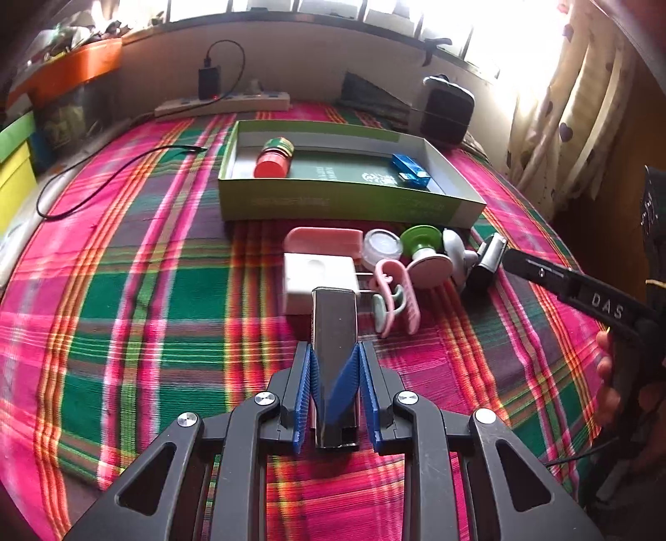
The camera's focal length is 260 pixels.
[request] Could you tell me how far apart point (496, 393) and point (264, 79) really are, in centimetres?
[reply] I'd say 62 centimetres.
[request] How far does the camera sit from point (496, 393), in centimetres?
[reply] Estimated at 13 centimetres.
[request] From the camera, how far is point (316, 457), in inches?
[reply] It's 4 inches away.
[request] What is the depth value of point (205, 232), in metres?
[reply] Point (205, 232) sits about 0.17 metres away.
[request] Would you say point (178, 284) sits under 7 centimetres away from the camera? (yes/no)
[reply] No
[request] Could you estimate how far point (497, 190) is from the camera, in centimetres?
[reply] The depth is 35 centimetres.
